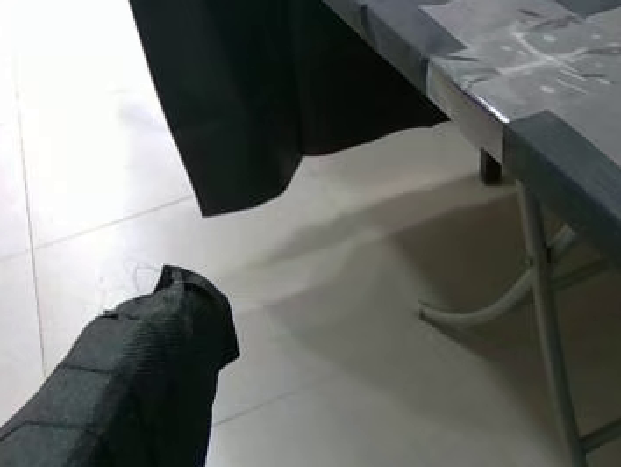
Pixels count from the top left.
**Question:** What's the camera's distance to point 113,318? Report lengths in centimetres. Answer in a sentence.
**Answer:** The z-distance from the camera to point 113,318 is 9.2 cm.

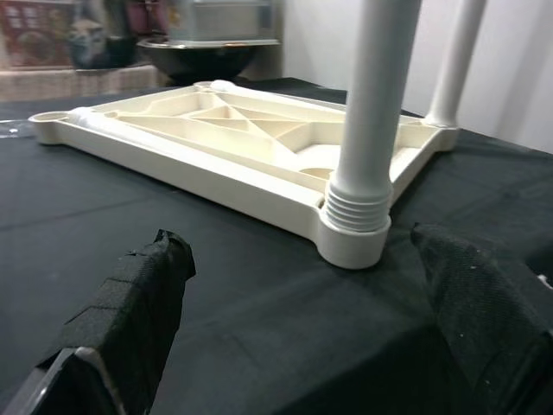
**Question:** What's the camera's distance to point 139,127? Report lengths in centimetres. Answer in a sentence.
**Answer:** The z-distance from the camera to point 139,127 is 48.7 cm.

